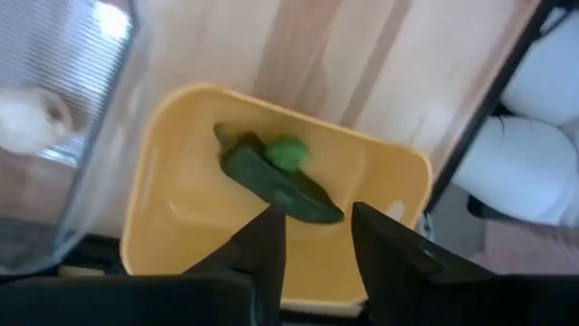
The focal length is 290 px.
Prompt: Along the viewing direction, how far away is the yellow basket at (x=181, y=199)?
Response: around 26 cm

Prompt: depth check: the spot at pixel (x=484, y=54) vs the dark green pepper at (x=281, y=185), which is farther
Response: the spot at pixel (x=484, y=54)

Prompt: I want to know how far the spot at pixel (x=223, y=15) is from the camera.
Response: around 22 cm

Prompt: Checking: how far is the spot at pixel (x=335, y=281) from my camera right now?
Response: around 27 cm

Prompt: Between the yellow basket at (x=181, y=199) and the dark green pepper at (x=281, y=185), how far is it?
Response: around 9 cm

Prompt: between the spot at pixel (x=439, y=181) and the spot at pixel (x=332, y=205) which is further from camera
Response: the spot at pixel (x=439, y=181)

